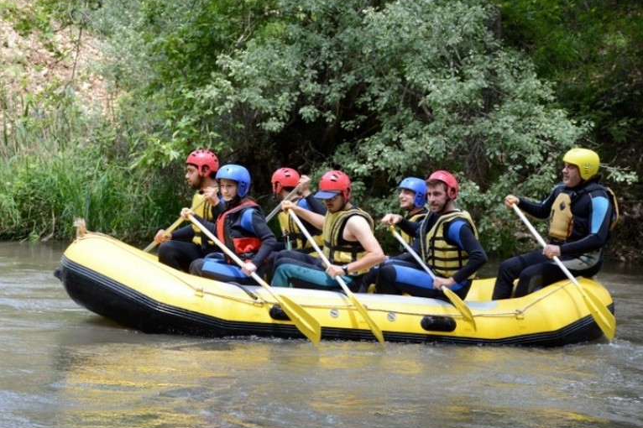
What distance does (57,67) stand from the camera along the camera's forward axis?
728 inches

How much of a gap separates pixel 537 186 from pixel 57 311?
5.12m

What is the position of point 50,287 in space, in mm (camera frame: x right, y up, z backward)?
(-2397, -650, -9500)

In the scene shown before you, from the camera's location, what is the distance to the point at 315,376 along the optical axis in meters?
6.09

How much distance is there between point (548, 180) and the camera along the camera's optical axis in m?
10.8

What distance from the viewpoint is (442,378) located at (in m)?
6.20

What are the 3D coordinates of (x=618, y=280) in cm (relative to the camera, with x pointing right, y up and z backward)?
(313, -70, -1136)

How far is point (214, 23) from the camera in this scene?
1224cm

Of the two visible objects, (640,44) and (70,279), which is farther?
(640,44)

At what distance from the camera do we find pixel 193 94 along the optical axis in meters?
11.7

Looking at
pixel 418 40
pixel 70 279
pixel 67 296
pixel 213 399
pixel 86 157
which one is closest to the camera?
pixel 213 399

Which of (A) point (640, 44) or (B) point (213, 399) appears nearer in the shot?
(B) point (213, 399)

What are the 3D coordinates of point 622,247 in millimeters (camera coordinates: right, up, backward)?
(3805, -419, -13605)

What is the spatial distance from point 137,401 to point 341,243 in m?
2.35

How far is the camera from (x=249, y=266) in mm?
7137

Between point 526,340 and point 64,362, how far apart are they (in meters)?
3.06

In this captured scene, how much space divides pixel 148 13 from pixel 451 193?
6.60 meters

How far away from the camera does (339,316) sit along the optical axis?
711 centimetres

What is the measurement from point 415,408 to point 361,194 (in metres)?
6.28

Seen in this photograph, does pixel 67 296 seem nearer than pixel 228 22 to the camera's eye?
Yes

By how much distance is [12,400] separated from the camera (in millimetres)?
5258

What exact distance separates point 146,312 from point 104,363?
0.87 metres

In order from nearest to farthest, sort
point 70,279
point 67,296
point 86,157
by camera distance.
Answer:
point 70,279, point 67,296, point 86,157
